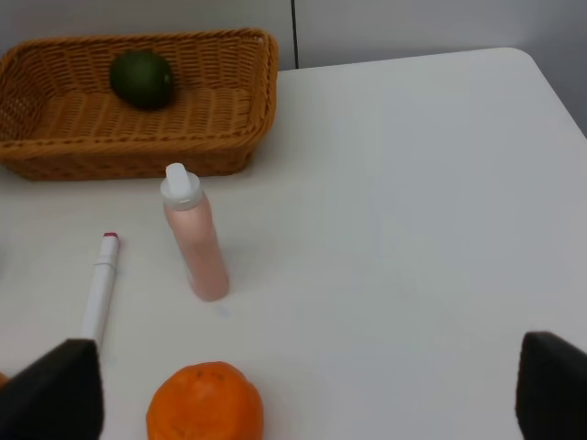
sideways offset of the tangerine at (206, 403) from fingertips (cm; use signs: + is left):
5.6
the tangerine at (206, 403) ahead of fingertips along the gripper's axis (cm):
17.2
